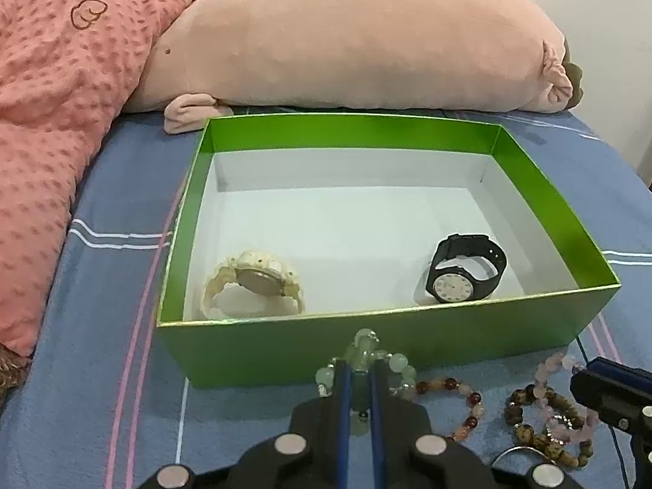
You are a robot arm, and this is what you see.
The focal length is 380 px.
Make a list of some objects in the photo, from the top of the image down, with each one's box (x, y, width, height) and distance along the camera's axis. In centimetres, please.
green box: [157, 113, 462, 274], 33.7 cm
black wristwatch: [425, 235, 82, 68], 25.8 cm
cream wristwatch: [203, 250, 101, 67], 22.8 cm
brown bead bracelet: [416, 377, 69, 65], 21.8 cm
brown bead bracelet: [504, 384, 90, 84], 22.0 cm

